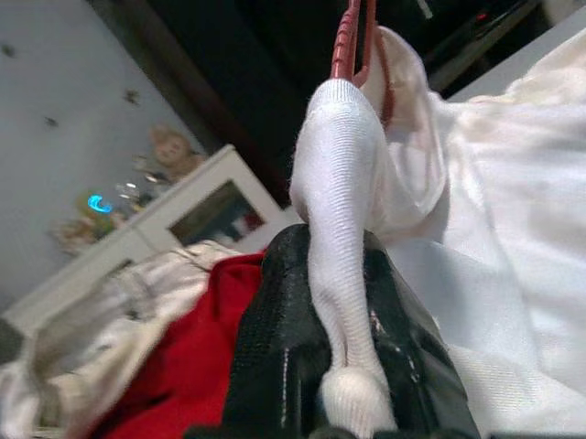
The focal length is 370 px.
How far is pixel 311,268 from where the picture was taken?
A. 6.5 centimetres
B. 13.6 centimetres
A
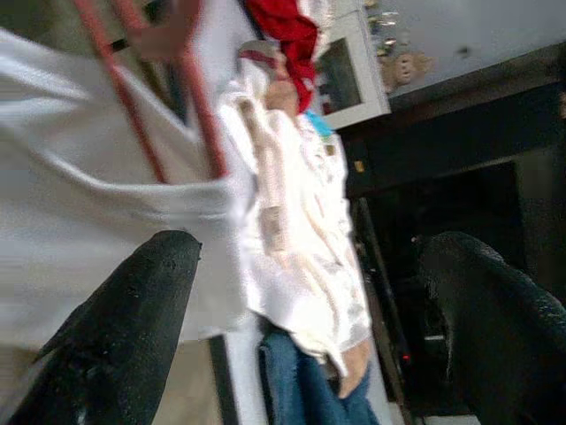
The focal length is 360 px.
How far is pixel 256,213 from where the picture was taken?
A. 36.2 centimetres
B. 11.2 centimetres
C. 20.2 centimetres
A
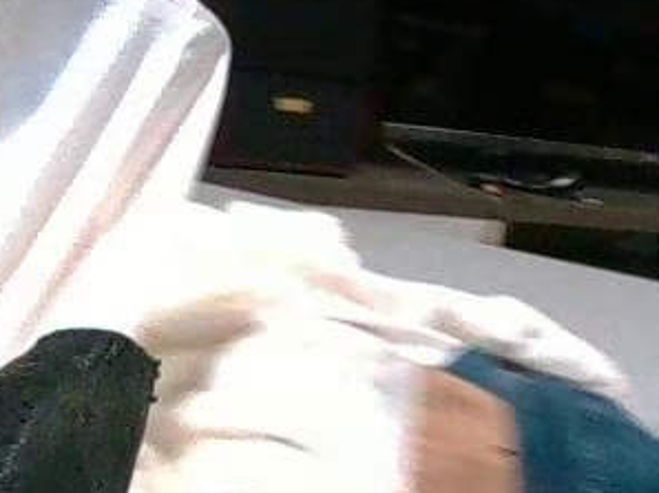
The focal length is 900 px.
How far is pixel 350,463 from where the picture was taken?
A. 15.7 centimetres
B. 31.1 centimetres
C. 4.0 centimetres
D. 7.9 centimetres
B
